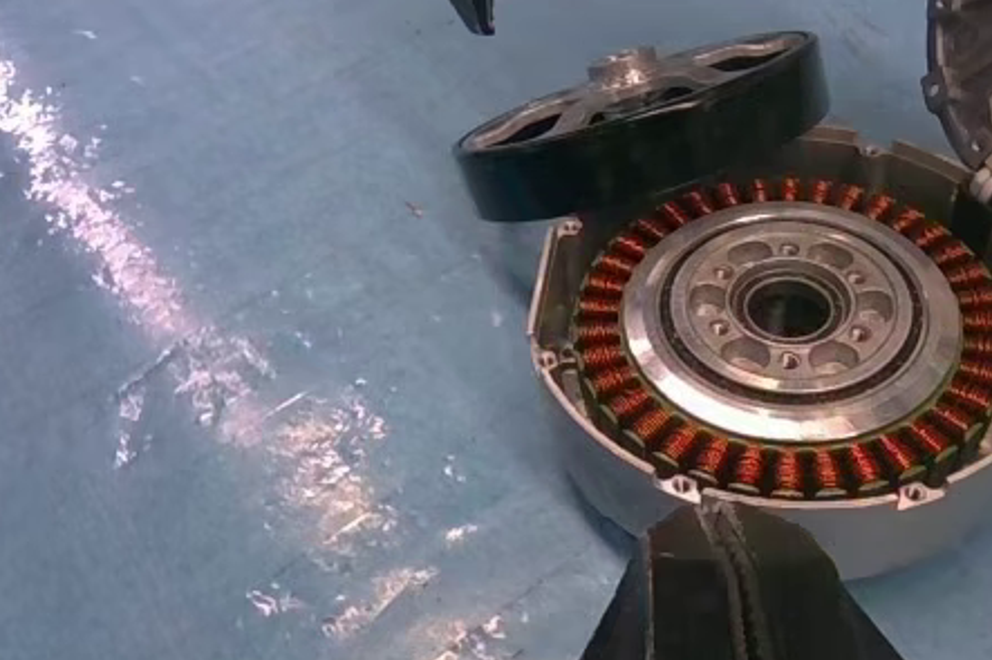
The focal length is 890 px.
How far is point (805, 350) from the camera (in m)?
0.152
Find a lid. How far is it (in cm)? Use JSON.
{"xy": [657, 121], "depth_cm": 16.1}
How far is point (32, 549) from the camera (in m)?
0.177
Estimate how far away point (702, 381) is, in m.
0.151
